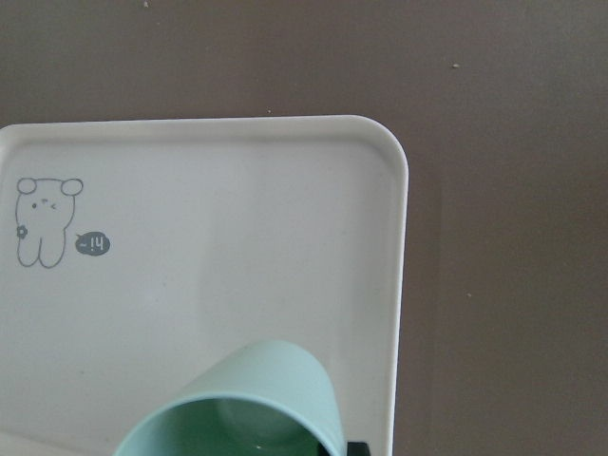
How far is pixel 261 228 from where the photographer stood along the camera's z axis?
10.13 inches

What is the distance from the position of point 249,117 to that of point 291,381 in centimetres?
15.6

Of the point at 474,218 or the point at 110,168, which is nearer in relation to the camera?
the point at 474,218

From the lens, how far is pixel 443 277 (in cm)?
22.6

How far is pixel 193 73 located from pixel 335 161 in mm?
116

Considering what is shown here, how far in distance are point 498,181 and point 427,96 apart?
0.060m

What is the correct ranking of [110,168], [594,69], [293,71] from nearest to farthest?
[594,69]
[293,71]
[110,168]

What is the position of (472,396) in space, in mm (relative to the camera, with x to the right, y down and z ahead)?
(82, 84, 215)

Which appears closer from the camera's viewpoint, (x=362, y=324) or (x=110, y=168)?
(x=362, y=324)

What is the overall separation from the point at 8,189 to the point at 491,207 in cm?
32.6

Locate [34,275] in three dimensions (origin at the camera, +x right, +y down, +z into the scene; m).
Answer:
(-0.187, 0.034, 0.303)

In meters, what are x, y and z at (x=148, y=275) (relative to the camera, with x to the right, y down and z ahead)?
(-0.098, 0.031, 0.276)

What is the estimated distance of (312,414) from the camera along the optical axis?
0.584ft

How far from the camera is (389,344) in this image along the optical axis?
229mm

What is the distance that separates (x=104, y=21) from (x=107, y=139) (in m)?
0.089

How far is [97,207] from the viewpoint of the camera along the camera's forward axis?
294mm

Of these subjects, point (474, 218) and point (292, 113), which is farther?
point (292, 113)

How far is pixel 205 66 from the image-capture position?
0.283 m

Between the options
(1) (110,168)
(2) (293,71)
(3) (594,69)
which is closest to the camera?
(3) (594,69)

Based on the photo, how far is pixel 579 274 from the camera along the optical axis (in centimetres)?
20.8

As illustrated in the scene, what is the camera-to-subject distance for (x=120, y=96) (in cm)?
30.0

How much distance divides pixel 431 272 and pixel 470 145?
0.227 ft

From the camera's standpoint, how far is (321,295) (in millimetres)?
242
